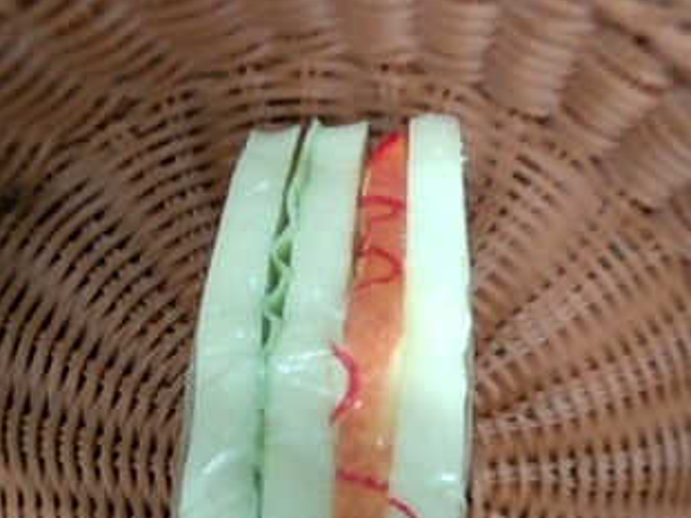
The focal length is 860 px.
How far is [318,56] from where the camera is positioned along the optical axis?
0.704 feet

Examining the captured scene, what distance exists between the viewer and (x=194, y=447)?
150 millimetres

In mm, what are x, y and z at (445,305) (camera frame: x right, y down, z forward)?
(19, 9, 159)

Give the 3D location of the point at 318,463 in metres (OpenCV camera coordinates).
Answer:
(-0.004, 0.034, 0.145)

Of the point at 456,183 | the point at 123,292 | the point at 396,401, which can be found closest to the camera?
the point at 396,401

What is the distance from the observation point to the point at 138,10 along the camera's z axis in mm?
194

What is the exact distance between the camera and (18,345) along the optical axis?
23.3 centimetres

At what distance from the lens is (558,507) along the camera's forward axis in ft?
0.75

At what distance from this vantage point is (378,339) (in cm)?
15.5

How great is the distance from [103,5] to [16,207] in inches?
2.58

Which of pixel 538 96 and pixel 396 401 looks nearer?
pixel 396 401

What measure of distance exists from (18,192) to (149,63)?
0.05m

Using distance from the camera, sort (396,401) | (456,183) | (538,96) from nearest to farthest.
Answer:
(396,401) < (456,183) < (538,96)

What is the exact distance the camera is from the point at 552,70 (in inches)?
7.66

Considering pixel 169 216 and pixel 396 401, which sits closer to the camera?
pixel 396 401

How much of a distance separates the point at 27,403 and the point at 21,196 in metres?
0.06

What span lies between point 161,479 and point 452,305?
11.3 cm

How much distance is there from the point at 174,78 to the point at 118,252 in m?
0.05

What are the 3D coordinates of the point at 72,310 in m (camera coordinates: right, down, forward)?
(-0.070, 0.013, 0.230)

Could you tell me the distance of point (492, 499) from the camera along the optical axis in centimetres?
22.9

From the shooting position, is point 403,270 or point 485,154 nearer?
point 403,270

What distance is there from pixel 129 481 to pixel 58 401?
0.03 meters

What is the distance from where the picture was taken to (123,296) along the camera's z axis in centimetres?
22.9
